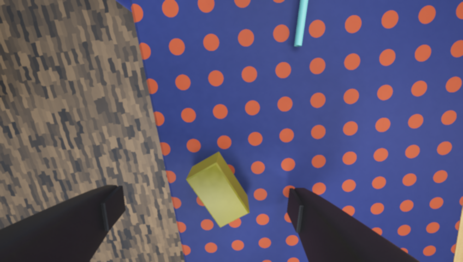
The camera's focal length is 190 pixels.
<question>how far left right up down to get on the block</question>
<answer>Correction is 0.007m to the right and 0.011m up.</answer>
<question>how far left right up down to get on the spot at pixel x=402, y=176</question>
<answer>Correction is 0.116m to the right and 0.009m up.</answer>
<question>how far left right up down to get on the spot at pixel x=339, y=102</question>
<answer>Correction is 0.073m to the right and 0.053m up.</answer>
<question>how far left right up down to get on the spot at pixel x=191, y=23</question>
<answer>Correction is 0.006m to the left and 0.092m up.</answer>
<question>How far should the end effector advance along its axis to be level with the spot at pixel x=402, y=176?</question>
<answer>0.006m in the pointing direction.</answer>
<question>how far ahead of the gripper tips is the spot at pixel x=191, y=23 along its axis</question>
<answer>Roughly 0.011m ahead of the tips.</answer>
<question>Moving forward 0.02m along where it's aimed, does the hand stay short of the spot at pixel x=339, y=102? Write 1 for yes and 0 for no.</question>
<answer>0</answer>
